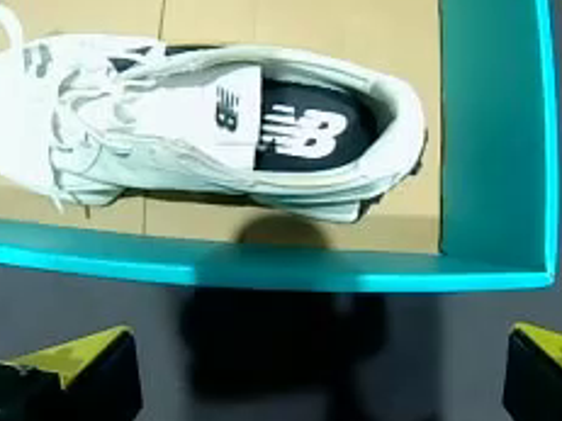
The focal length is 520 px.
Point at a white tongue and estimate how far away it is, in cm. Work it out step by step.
Position in the image: (210, 113)
Endpoints: (137, 118), (259, 118)
Size in pixels = 259 - 137 = 122 px
Real size: about 6.2 cm
Depth = focal length * real size / size in pixels = 520 * 6.2 / 122 = 26.4 cm
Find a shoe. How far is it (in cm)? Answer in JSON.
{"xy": [86, 120], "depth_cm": 24.7}
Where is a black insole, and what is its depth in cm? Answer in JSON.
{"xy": [319, 127], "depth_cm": 30.6}
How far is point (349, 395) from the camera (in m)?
0.346
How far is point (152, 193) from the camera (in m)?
0.334
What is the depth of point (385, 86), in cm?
24.5
